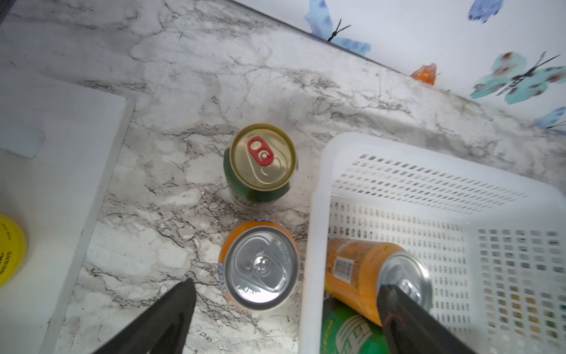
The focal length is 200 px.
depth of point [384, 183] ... 256mm
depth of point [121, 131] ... 234mm
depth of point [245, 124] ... 281mm
